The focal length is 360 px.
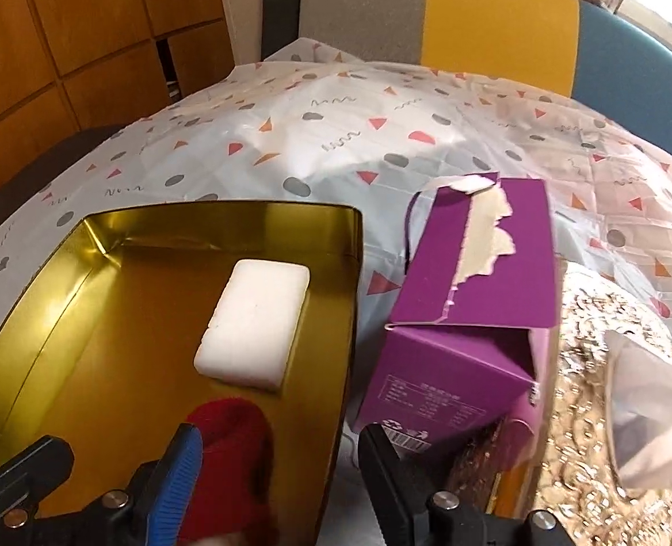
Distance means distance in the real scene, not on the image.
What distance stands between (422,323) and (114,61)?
1.275m

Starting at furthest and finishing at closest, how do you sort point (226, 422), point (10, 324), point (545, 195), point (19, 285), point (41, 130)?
1. point (41, 130)
2. point (19, 285)
3. point (10, 324)
4. point (226, 422)
5. point (545, 195)

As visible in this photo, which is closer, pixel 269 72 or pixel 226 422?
pixel 226 422

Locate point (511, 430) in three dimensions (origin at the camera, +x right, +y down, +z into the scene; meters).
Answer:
(0.075, 0.059, 0.122)

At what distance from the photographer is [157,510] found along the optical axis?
5.9 centimetres

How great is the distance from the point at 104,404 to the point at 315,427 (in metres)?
0.158

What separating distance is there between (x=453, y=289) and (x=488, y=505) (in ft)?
0.274

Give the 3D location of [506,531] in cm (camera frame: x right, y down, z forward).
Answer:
(4.5, 5.9, 6.2)

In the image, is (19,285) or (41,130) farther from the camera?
(41,130)

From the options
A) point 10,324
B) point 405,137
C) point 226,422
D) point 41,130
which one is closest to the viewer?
point 226,422

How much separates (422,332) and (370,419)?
82 mm

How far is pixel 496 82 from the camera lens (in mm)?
703

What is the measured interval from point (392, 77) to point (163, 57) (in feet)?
2.920

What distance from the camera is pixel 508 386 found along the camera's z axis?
113mm

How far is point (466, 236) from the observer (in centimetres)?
13.3

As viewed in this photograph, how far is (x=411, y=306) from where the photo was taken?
0.118m

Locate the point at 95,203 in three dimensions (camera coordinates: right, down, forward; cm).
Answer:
(-33.2, -11.5, 41.4)

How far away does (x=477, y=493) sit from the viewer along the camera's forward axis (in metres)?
0.118

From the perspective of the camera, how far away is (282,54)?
3.077 feet

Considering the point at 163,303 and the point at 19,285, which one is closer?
the point at 163,303

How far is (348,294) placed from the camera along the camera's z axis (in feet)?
0.902

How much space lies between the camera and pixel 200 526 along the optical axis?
14.7 cm

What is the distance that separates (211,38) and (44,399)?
1.466 m
